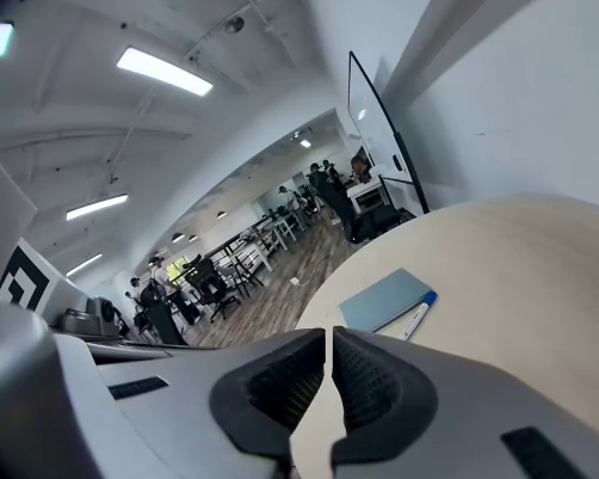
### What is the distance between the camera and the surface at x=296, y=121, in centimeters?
approximately 295.2 centimeters

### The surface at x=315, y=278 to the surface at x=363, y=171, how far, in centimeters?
approximately 224.8 centimeters

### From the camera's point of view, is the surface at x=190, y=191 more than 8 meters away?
no

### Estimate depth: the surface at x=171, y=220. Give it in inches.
approximately 172.3 inches

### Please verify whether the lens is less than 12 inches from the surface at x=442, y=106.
no

